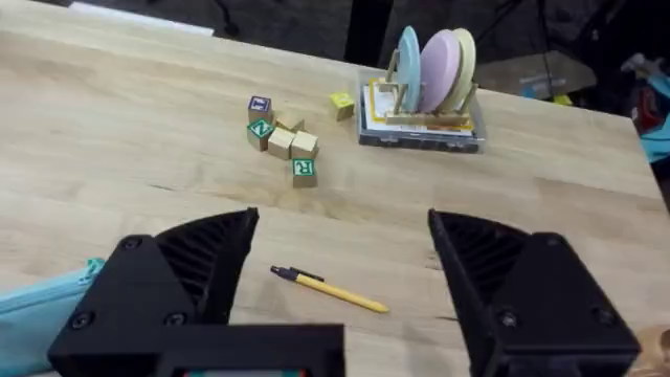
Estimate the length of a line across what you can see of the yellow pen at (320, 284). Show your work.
Physical size: about 14.6 cm
Endpoints: (272, 267), (388, 309)
Apparent size = sqrt((388 - 272)^2 + (309 - 267)^2) = 123 px
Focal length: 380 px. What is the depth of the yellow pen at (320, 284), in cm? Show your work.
Distance = focal length * physical size / apparent size = 380 * 14.6 / 123 = 45.1 cm
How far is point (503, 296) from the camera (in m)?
0.114
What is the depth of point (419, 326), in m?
0.449
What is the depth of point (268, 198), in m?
0.516
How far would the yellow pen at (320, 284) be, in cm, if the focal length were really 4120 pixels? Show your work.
Distance = focal length * physical size / apparent size = 4120 * 14.6 / 123 = 489.0 cm
